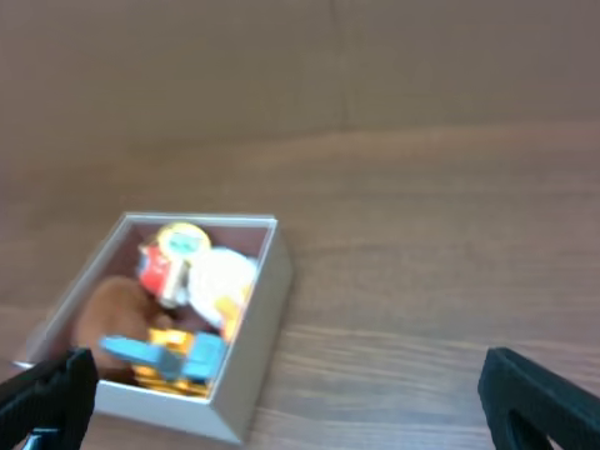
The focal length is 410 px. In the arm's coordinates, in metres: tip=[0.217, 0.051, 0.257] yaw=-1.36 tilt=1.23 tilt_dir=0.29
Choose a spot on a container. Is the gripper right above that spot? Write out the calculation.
Container: pixel (250, 364)
Spot straight below the gripper: below the picture
Gap right in the picture ≈ -0.080 m
Gap up in the picture ≈ 0.125 m
Picture right, in the arm's axes = (cos(yaw), sin(yaw)) = (cos(-1.36), sin(-1.36)) = (0.209, -0.978)
Picture up, in the arm's axes = (-sin(yaw), cos(yaw)) = (0.978, 0.209)
Move = gap right * picture right + gap up * picture up = -0.080 * (0.209, -0.978) + 0.125 * (0.978, 0.209) = (0.106, 0.104) m
New position = tip + move = (0.217, 0.051) + (0.106, 0.104) = (0.323, 0.155) m
Length of the move = sqrt(0.106^2 + 0.104^2) = 0.148 m
Lined up (within 0.02 m)? 0.148 >= 0.02, so no
